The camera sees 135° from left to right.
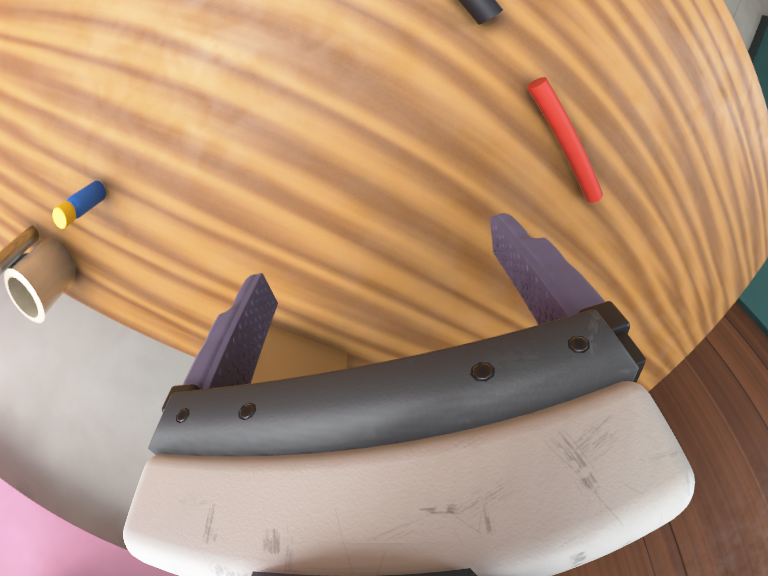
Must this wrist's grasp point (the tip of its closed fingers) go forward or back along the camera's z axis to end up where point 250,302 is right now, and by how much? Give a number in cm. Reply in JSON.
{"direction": "back", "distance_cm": 1.8}

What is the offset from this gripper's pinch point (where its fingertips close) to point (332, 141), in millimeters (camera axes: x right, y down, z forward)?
(-35, -97, 71)

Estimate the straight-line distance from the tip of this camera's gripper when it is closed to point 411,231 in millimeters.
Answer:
129

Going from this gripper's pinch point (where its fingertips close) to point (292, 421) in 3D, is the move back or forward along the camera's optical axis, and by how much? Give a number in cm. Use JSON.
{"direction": "back", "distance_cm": 9.3}

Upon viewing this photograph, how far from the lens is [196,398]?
0.070 meters

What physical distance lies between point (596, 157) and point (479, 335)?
22.6 cm

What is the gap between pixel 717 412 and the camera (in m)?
0.708

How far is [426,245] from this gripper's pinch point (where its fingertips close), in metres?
0.139

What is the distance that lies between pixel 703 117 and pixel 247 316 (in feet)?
1.499

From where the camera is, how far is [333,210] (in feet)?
0.844

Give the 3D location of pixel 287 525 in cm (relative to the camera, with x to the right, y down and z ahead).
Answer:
(-1.5, 3.8, 4.0)

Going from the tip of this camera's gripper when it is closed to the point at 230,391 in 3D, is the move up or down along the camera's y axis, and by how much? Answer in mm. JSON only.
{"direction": "down", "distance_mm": 38}

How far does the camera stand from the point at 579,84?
19.5cm

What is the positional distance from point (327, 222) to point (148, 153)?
0.173 m

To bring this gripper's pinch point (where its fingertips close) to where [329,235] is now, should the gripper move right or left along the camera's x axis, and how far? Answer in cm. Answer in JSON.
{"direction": "left", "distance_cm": 4.3}

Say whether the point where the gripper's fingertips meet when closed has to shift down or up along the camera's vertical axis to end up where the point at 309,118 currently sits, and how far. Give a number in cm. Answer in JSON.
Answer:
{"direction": "up", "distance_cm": 11.1}

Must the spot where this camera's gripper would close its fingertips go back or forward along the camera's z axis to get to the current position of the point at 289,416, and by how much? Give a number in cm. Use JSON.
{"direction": "back", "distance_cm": 9.2}

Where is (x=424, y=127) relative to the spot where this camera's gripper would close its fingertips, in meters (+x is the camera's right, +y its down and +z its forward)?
(0.034, -0.107, 0.068)

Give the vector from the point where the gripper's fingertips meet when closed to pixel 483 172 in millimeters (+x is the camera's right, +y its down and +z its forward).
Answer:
(84, -81, 91)

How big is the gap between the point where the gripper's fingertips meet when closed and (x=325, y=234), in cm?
13.1
